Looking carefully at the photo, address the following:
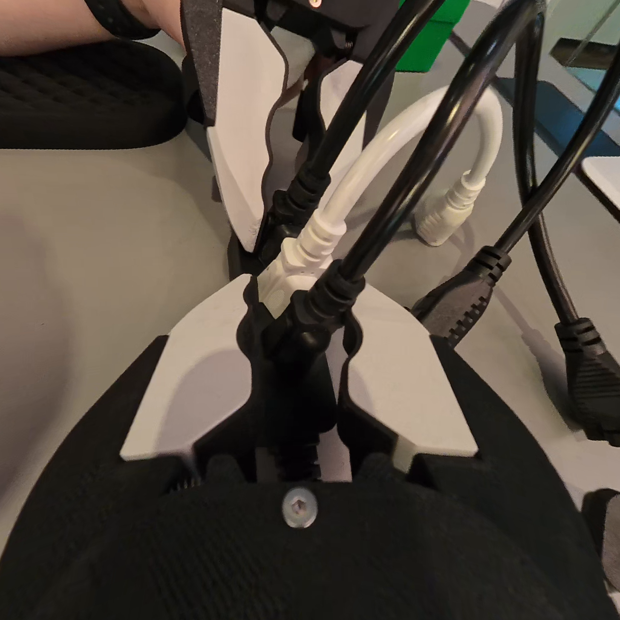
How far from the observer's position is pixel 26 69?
0.667 ft

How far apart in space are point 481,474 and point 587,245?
300 millimetres

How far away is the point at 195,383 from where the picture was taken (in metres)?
0.078

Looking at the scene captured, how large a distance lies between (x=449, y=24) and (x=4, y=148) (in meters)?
0.425

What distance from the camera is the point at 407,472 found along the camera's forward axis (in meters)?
0.067

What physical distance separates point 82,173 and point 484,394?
25.7 centimetres

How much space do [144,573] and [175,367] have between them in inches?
1.80

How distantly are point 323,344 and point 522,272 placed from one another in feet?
0.663

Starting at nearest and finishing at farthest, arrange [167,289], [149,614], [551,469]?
[149,614]
[551,469]
[167,289]

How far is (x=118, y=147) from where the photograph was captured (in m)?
0.213

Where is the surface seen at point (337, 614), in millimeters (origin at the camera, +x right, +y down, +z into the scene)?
(3, 40, 42)

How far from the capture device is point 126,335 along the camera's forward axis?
157 mm

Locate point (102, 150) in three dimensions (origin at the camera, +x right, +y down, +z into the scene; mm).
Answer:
(-150, -116, 210)

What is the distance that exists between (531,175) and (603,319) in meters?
0.143

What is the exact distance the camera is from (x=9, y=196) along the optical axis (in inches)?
7.06

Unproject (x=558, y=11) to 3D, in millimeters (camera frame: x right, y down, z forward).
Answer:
(1937, -2341, 2305)

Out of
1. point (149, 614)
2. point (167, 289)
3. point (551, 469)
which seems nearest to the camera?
point (149, 614)

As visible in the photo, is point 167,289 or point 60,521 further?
point 167,289

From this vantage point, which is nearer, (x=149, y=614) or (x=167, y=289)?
(x=149, y=614)

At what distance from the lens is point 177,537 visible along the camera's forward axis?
0.158ft

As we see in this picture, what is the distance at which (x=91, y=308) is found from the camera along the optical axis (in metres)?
0.160

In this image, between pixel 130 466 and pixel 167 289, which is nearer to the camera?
pixel 130 466

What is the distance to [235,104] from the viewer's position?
0.388 ft
